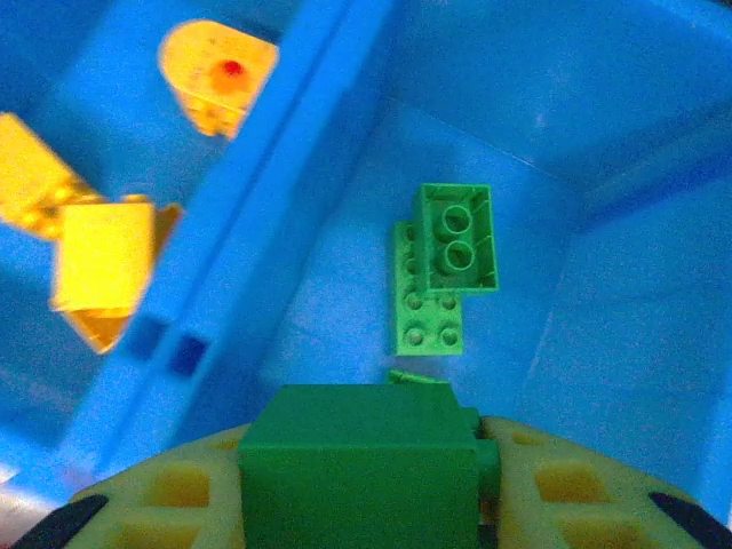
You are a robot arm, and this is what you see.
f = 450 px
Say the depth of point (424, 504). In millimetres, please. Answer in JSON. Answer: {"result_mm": 73}
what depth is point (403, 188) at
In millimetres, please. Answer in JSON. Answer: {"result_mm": 237}
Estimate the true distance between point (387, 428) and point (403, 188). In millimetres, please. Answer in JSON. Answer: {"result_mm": 175}
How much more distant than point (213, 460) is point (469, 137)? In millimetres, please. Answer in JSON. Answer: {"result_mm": 173}
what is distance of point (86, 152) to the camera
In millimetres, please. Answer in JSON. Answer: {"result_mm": 218}
